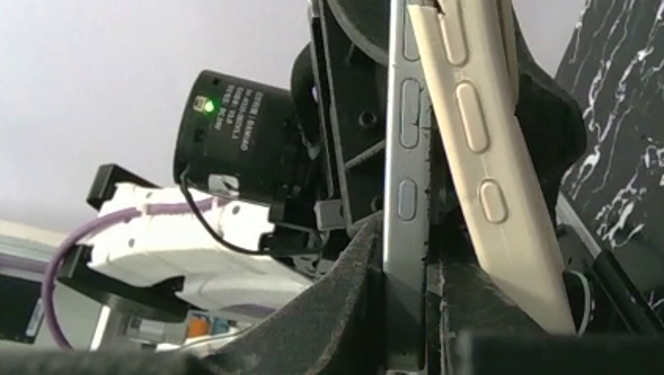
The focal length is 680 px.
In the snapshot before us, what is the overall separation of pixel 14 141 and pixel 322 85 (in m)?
0.647

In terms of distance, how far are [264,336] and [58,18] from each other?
737mm

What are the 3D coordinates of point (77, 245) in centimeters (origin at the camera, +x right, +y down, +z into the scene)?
(-17.3, 4.0, 50.8)

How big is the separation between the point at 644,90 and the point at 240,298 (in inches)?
14.14

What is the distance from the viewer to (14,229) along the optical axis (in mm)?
835

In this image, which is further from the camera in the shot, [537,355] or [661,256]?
[661,256]

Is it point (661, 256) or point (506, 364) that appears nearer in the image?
point (506, 364)

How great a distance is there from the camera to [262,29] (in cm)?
74.5

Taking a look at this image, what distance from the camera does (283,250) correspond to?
1.289 ft

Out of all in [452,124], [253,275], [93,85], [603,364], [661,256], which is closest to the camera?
[603,364]

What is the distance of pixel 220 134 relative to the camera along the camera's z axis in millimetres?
320

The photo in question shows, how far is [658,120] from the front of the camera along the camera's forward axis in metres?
0.485

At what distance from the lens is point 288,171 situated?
324mm

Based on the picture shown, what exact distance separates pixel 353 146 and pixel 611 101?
16.45 inches

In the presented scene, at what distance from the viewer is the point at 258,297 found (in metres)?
0.536

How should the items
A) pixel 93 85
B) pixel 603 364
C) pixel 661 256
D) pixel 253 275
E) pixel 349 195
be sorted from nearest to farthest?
1. pixel 603 364
2. pixel 349 195
3. pixel 661 256
4. pixel 253 275
5. pixel 93 85

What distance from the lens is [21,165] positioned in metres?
0.816

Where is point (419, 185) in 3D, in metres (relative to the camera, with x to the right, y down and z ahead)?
(0.016, 0.000, 0.122)

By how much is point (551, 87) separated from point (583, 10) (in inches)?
22.49

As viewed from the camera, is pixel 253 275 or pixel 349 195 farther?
pixel 253 275

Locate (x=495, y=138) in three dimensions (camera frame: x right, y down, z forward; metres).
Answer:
(0.028, -0.008, 0.113)

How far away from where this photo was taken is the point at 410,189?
0.122m

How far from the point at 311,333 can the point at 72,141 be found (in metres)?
0.772
